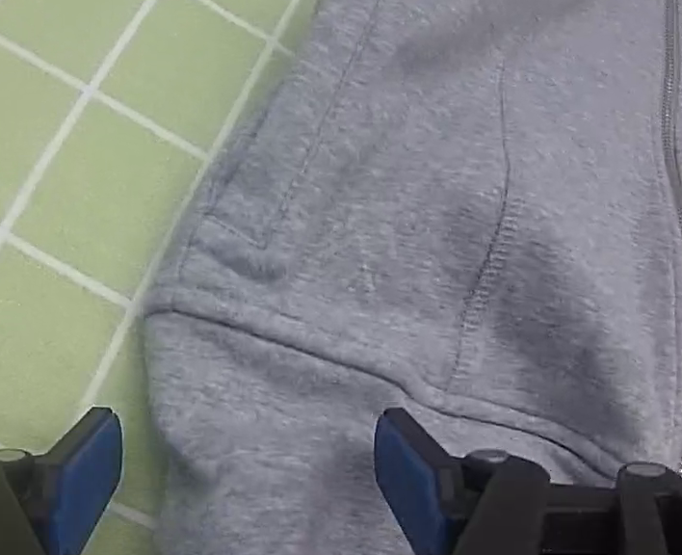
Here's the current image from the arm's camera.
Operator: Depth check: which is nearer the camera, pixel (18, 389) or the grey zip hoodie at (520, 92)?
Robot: The closer one is pixel (18, 389).
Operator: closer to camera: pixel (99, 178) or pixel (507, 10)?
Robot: pixel (99, 178)
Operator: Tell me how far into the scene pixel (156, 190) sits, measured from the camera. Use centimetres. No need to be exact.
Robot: It's roughly 18 cm from the lens.
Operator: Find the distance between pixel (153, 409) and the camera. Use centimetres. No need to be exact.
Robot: Looks like 16 cm.
